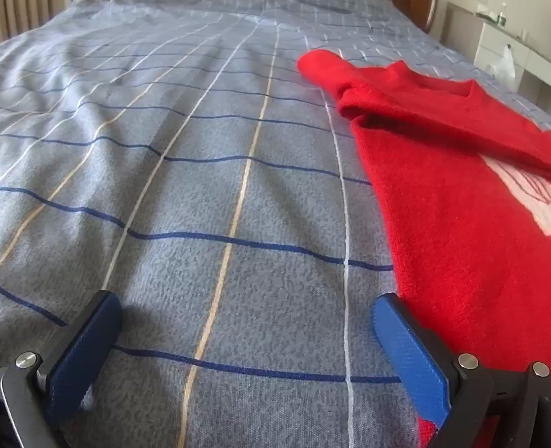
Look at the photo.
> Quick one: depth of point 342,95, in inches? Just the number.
8.0
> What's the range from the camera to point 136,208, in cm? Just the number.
11.7
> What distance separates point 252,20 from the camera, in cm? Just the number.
59.8
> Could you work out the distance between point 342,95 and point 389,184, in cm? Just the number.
9.3
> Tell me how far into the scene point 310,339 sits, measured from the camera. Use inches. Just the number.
3.5
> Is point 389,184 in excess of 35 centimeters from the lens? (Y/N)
N.
